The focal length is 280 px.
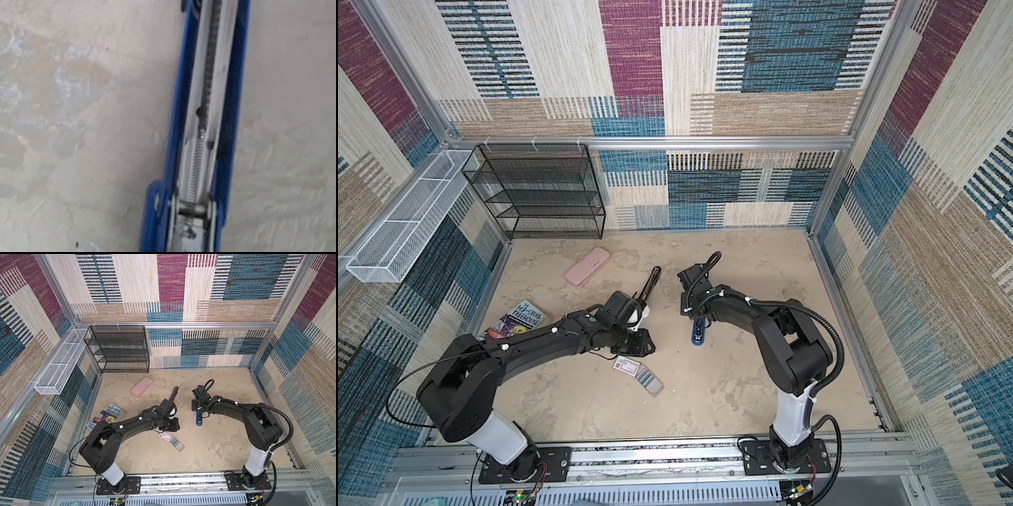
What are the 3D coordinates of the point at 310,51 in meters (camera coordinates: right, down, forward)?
(0.062, -0.031, 0.138)

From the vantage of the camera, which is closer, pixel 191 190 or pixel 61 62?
pixel 191 190

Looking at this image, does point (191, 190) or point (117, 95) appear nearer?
point (191, 190)

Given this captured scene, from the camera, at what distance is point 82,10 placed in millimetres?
134

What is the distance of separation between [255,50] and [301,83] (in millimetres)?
24

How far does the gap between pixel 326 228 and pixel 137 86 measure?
0.328 ft

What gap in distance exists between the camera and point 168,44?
0.135 metres

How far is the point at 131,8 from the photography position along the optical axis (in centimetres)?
13.5

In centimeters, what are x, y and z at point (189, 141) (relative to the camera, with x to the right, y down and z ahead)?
(0.7, 0.6, 11.2)

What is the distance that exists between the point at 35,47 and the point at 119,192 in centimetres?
7.8

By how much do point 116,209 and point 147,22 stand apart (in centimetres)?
8.4

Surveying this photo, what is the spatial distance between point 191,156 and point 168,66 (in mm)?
44

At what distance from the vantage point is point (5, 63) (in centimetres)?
12.8

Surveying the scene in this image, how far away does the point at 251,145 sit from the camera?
13.2 centimetres

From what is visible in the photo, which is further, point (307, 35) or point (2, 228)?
point (307, 35)

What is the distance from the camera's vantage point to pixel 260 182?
130 mm

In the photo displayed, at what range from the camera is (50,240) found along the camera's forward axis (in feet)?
0.393

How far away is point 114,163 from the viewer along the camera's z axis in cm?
12.6

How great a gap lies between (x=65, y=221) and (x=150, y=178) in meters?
0.044

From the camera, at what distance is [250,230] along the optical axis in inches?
5.00

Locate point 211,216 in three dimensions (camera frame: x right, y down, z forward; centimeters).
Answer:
(1.5, 3.2, 10.7)
